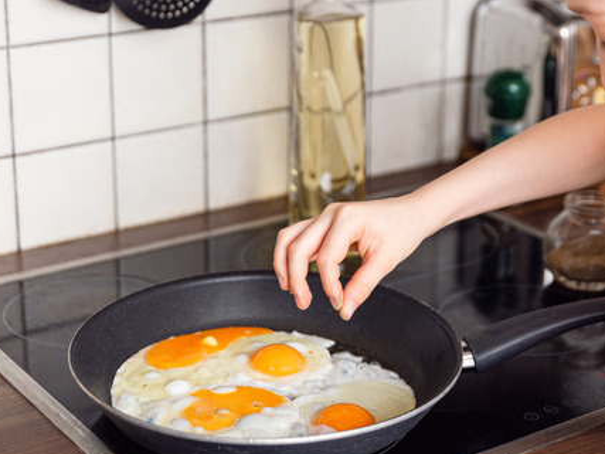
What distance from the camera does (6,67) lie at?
133cm

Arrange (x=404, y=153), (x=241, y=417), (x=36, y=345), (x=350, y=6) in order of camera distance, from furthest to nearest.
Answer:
(x=404, y=153)
(x=350, y=6)
(x=36, y=345)
(x=241, y=417)

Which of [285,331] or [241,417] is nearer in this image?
[241,417]

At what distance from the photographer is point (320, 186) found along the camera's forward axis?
1463 millimetres

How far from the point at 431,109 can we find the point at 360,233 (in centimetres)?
74

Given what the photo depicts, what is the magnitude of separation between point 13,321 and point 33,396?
0.60 ft

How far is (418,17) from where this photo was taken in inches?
63.7

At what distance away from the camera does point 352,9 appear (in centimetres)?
142

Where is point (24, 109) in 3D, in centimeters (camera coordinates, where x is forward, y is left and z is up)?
(136, 33, 14)

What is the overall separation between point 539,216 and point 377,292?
0.44 metres

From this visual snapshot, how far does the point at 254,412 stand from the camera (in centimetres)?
103

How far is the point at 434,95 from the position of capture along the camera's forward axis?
1680mm

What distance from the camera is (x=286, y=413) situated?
1.02 metres

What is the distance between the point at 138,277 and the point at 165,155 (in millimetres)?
193

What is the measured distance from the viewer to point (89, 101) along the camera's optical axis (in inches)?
55.1

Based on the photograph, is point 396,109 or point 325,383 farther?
point 396,109

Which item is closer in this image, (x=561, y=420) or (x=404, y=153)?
(x=561, y=420)

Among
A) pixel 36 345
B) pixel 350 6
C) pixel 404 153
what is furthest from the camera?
pixel 404 153

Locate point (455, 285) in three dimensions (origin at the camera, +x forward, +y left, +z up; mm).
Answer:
(1357, -184, -71)

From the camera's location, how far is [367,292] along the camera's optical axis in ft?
3.14

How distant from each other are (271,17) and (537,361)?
593 millimetres

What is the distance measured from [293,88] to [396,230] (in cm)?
50

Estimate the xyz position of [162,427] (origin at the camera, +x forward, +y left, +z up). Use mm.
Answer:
(907, 110, -158)
